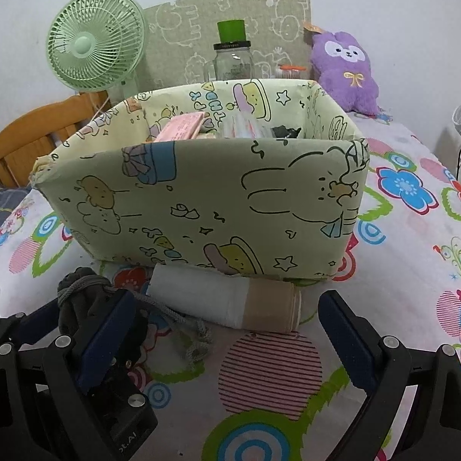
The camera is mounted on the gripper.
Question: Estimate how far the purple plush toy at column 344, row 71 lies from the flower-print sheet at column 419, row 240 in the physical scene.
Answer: Approx. 37.1 cm.

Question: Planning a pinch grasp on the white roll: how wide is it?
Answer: Approx. 3.1 cm.

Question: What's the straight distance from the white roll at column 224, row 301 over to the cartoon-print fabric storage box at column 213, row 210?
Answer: Approx. 5.6 cm.

